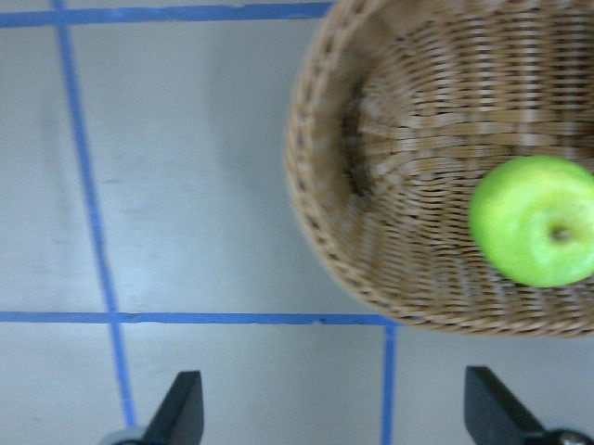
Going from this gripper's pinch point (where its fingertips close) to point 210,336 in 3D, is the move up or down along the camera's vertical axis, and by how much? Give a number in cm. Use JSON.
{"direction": "down", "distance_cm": 4.0}

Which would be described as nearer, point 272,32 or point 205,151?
point 272,32

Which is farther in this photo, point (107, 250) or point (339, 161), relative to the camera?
point (107, 250)

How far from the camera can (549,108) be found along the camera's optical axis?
11.96 inches

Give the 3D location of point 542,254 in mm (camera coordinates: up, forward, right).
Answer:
(-20, 268, 151)

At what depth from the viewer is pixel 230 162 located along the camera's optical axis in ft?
1.076

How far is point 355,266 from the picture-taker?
0.276 m

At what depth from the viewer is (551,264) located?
0.268 m

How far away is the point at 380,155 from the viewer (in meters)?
0.319

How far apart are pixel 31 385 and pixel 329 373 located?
274 millimetres

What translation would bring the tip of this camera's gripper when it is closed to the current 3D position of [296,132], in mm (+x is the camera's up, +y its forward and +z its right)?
(111, 95, -13)

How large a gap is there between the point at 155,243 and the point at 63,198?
0.079 metres

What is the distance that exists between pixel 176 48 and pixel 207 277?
0.177m

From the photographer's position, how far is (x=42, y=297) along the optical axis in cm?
36.8

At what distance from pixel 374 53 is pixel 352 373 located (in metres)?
0.260

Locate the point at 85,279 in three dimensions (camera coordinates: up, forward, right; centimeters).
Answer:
(-4.8, 36.1, -17.8)

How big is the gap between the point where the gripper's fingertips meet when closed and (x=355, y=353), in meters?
0.221

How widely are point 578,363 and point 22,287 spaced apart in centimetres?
47.8

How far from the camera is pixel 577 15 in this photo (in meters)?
0.288

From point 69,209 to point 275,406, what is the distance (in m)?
0.244

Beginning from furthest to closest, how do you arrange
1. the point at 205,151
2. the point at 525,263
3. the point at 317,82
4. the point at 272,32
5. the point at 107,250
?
the point at 107,250 → the point at 205,151 → the point at 272,32 → the point at 525,263 → the point at 317,82

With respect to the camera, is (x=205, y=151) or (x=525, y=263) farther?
(x=205, y=151)

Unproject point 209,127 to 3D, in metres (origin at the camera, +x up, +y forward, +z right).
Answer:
(0.071, 0.321, -0.067)

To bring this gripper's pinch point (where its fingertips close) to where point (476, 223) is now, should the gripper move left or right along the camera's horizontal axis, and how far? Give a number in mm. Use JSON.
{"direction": "right", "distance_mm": 108}

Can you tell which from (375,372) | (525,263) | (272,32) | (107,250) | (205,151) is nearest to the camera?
(525,263)

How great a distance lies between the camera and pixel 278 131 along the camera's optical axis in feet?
1.048

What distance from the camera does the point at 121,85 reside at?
1.034 ft
